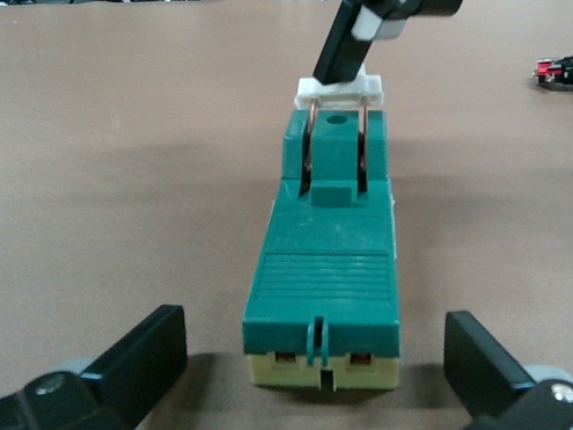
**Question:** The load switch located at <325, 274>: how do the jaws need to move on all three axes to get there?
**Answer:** Right by 4 millimetres, up by 31 millimetres and back by 30 millimetres.

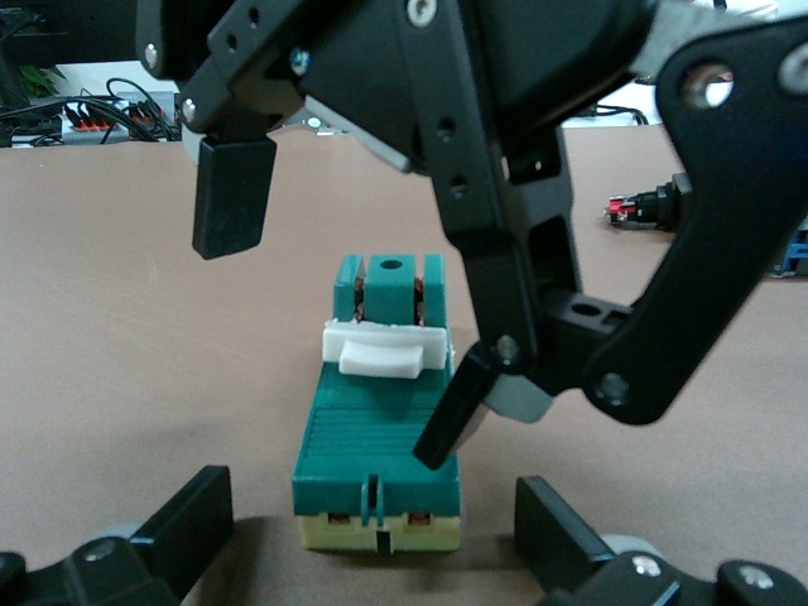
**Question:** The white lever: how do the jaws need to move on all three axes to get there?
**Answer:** Right by 3 millimetres, up by 51 millimetres and back by 19 millimetres.

